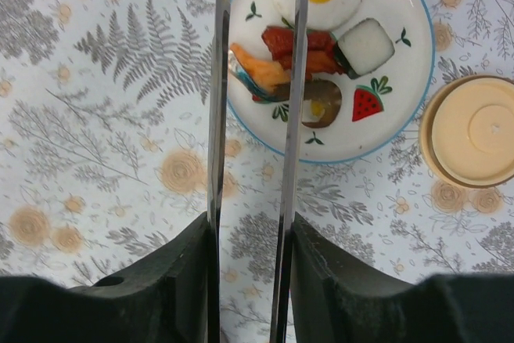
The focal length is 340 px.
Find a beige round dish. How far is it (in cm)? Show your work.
Location: (479, 120)
Endpoints: (479, 75), (479, 187)
Size in pixels = 187 - 75 = 112 px
Real size ~ 10.9 cm
Depth = focal length * real size / size in pixels = 340 * 10.9 / 112 = 33.1 cm
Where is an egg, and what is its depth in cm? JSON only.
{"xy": [335, 5], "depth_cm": 31.4}
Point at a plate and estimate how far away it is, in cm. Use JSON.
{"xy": [337, 143], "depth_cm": 33.5}
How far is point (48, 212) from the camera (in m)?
0.351
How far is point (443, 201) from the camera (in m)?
0.353
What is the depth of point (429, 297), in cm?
3.4
